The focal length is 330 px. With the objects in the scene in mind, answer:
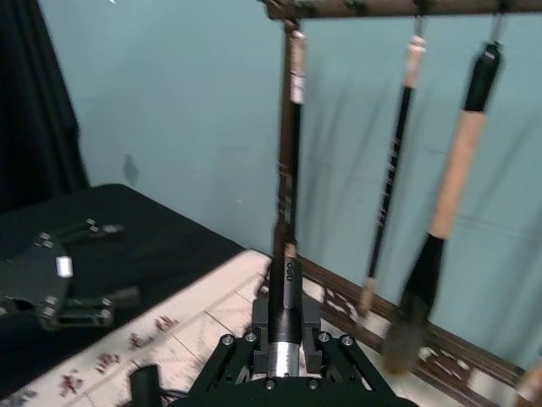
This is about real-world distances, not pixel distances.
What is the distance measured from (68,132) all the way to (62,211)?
0.912ft

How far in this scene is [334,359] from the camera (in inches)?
5.20

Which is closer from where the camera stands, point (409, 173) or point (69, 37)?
point (409, 173)

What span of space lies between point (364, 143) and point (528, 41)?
0.15m

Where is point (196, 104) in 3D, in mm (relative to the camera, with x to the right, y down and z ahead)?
(-111, -152, 511)

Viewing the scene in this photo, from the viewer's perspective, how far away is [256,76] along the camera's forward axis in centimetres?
42.1

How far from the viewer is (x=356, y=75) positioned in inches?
13.31

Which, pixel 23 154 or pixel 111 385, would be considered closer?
pixel 111 385

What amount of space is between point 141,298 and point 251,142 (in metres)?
0.26

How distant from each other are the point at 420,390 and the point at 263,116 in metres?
0.35

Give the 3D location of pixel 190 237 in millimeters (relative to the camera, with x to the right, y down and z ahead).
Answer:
(-132, 58, 565)

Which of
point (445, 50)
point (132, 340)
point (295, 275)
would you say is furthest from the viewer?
point (132, 340)

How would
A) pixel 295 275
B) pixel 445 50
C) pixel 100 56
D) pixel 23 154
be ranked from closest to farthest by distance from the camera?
pixel 295 275 < pixel 445 50 < pixel 100 56 < pixel 23 154

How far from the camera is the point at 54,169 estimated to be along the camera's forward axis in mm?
831

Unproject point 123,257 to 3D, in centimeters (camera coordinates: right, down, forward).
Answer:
(-22.8, 8.4, 51.8)

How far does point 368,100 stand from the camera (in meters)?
0.34

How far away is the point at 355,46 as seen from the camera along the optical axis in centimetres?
32.8

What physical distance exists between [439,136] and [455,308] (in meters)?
0.19

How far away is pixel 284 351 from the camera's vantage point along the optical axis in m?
0.15

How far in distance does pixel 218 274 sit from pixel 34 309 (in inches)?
9.74

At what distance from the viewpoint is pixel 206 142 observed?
0.53m

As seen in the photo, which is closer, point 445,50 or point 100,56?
point 445,50

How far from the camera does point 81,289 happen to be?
450 mm
